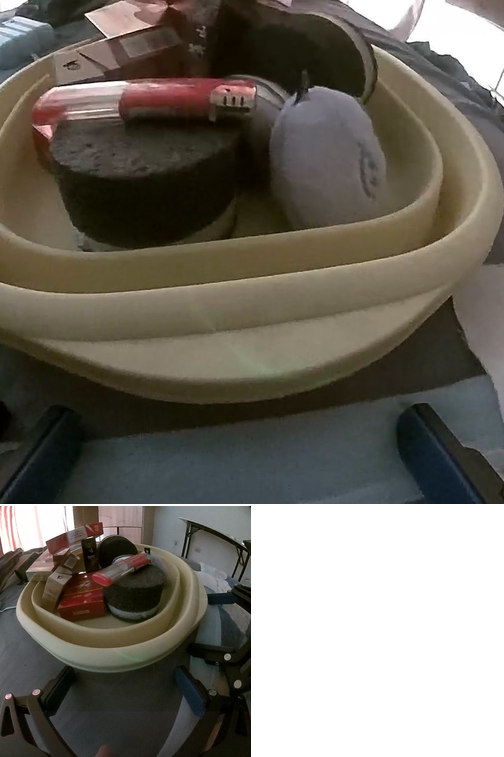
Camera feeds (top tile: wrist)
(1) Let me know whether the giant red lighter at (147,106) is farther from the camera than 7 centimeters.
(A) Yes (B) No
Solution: (A) Yes
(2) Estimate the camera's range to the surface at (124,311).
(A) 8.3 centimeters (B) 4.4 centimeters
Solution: (A) 8.3 centimeters
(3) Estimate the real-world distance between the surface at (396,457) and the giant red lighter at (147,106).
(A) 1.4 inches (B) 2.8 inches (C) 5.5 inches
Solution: (C) 5.5 inches
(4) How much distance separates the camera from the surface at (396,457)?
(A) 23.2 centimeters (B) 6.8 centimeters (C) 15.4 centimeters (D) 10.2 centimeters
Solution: (D) 10.2 centimeters
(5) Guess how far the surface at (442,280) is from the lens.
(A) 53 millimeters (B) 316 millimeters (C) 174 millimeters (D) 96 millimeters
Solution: (D) 96 millimeters
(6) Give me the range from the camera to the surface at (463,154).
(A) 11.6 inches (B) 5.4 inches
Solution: (B) 5.4 inches
